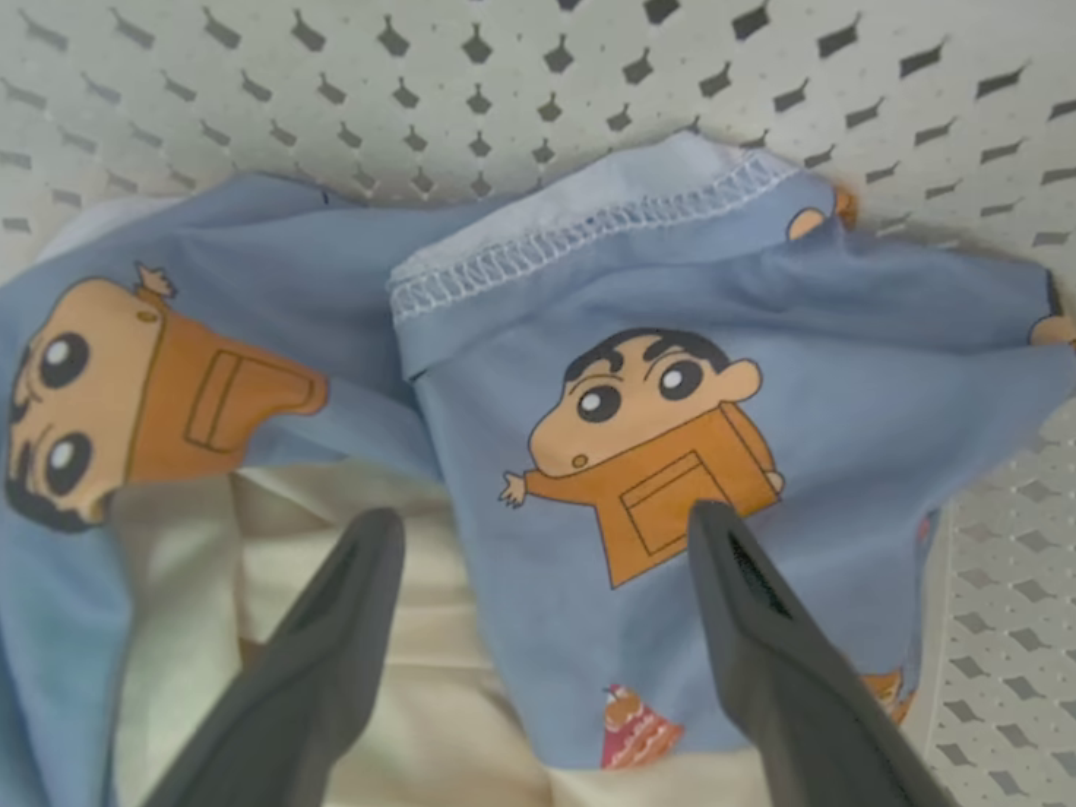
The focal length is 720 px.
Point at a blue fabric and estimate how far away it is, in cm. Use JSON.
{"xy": [826, 380], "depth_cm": 12.8}
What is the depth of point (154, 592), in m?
0.110
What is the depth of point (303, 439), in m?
0.114
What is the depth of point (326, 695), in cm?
7.4
